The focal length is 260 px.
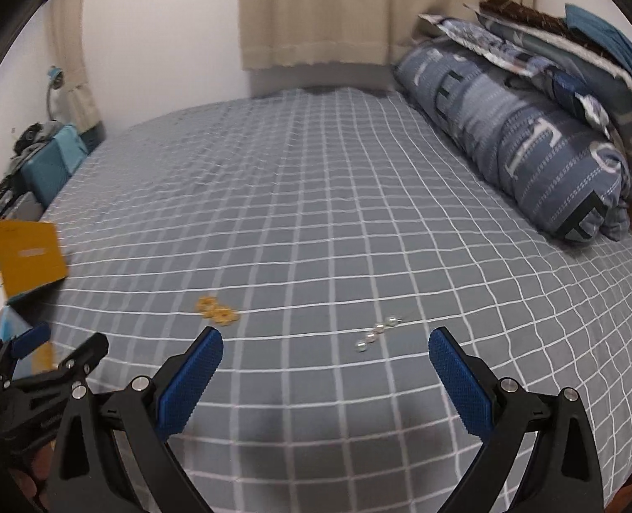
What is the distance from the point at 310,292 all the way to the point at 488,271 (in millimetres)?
239

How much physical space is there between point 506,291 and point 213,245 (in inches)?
16.49

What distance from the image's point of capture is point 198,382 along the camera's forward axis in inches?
3.25

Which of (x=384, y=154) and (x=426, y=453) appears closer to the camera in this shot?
(x=426, y=453)

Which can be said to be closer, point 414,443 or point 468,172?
point 414,443

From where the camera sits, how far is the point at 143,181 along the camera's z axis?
574 millimetres

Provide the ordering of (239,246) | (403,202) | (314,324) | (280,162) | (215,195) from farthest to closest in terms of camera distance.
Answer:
1. (280,162)
2. (215,195)
3. (403,202)
4. (239,246)
5. (314,324)

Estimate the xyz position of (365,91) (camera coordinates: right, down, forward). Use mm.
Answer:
(185, -645, 837)

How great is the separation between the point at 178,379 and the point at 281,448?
0.164 m

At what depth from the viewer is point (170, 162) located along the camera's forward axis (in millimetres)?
635

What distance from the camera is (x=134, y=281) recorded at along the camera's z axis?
0.323 metres

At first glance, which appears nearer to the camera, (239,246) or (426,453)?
(426,453)

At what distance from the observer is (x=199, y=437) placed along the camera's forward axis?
17.8 cm

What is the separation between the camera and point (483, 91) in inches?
15.73

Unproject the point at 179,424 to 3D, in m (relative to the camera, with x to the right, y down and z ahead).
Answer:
(-0.047, 0.056, 0.063)

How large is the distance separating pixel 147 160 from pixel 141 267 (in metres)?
0.545

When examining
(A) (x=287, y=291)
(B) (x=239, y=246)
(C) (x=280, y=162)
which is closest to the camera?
(A) (x=287, y=291)

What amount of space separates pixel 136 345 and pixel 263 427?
0.188 metres

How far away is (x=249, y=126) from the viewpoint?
728mm

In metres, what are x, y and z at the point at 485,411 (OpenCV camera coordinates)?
(0.051, 0.047, 0.054)

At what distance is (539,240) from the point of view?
0.327 metres

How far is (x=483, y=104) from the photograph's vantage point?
401 millimetres

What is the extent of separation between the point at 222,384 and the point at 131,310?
18.4cm
